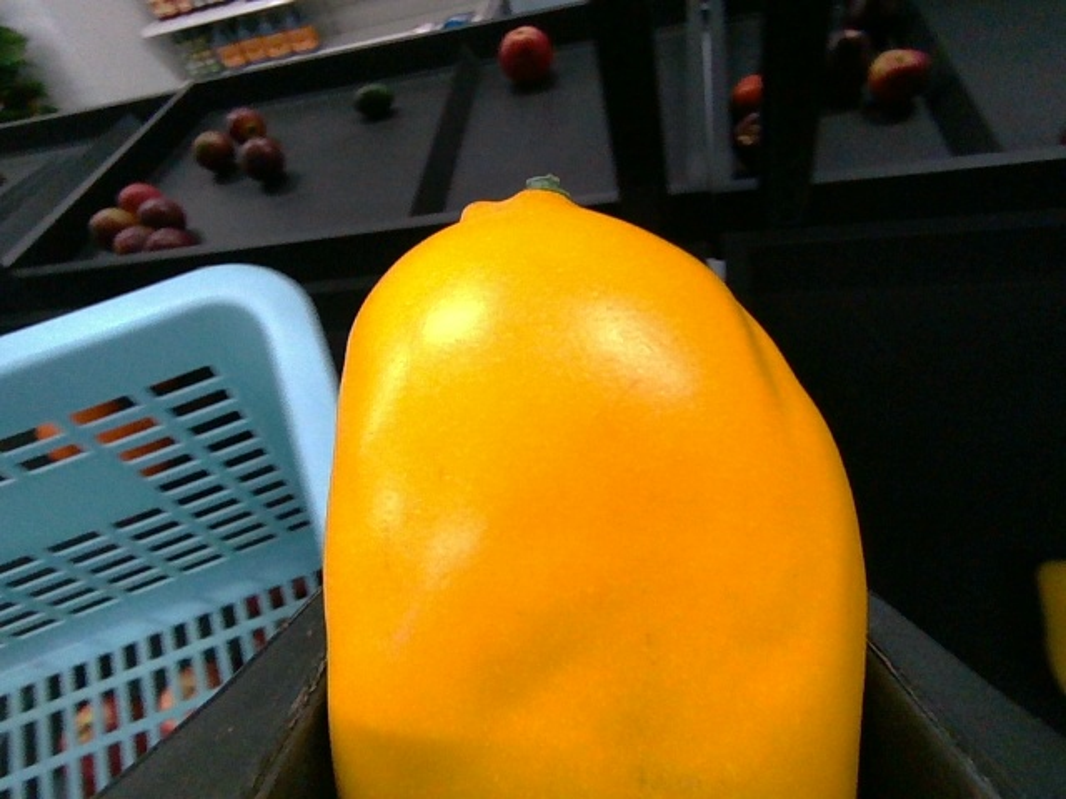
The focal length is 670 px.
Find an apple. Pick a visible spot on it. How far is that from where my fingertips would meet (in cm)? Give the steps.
Where the fingertips would meet: pixel (585, 556), depth ≈ 10.0 cm
Apple: pixel (523, 54), depth ≈ 116.7 cm
Ahead = object depth - fingertip depth = 116.7 - 10.0 = 106.7 cm
Right of the fingertips ≈ -2.5 cm
Down from the fingertips ≈ -64.9 cm
Total distance = √(ahead² + right² + down²) = √(106.7² + (-2.5)² + (-64.9)²) = 124.9 cm
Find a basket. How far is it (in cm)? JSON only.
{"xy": [169, 408], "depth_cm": 25.9}
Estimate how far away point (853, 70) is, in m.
0.921
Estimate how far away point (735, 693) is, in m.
0.062
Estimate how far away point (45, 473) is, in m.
0.261
